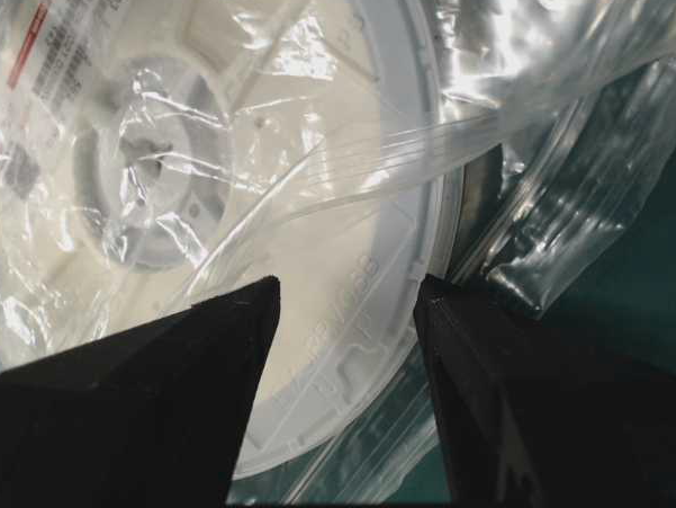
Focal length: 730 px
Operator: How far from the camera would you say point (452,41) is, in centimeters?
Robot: Point (452,41) sits about 15.9 centimeters away.
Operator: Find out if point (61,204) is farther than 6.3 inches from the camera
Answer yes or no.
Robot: yes
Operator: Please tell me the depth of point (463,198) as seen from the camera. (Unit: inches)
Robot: It's roughly 6.4 inches from the lens.
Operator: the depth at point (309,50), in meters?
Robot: About 0.174 meters.
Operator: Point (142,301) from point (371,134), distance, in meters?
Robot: Approximately 0.088 meters.
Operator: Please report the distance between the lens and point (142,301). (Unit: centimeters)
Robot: The camera is 21.1 centimeters from point (142,301).
